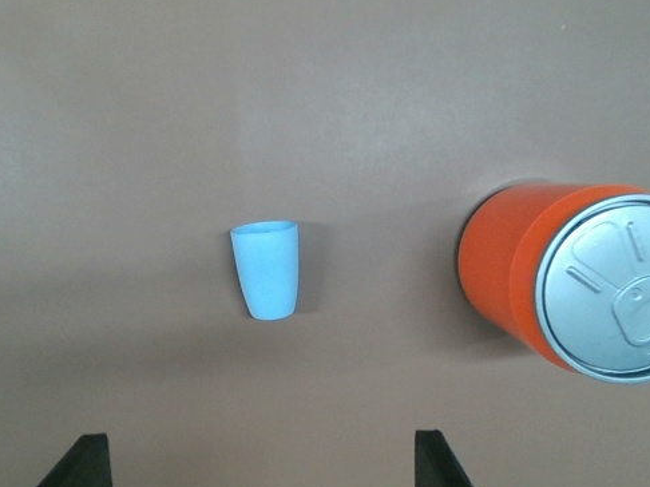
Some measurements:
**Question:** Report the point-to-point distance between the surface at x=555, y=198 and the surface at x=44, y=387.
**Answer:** Approximately 0.642 meters.

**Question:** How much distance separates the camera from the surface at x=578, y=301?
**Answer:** Around 0.452 meters.

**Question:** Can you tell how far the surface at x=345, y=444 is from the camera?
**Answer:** It's roughly 0.675 meters from the lens.

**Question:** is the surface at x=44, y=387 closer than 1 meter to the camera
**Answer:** Yep.

